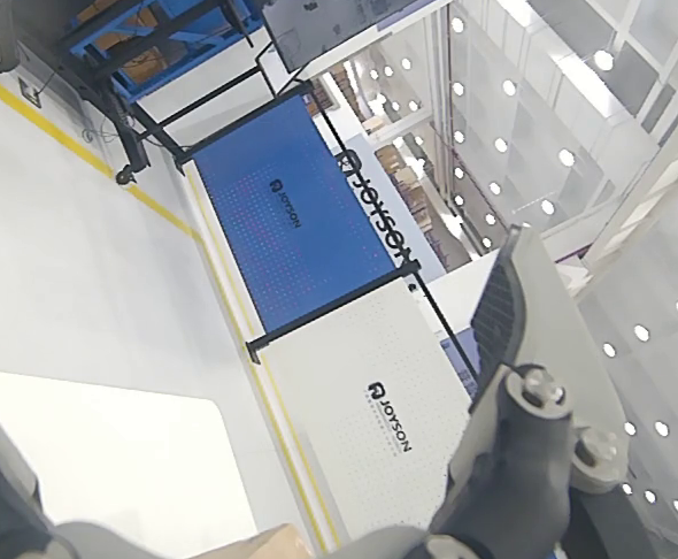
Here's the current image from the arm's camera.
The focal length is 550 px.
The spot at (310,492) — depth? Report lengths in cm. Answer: 320.7 centimetres
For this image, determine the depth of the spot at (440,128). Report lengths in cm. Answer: 626.4 centimetres
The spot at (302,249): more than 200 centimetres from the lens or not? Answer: Yep
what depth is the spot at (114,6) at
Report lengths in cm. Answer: 219.5 centimetres
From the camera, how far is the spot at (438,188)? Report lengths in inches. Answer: 253.1 inches
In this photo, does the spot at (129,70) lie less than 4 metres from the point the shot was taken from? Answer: Yep
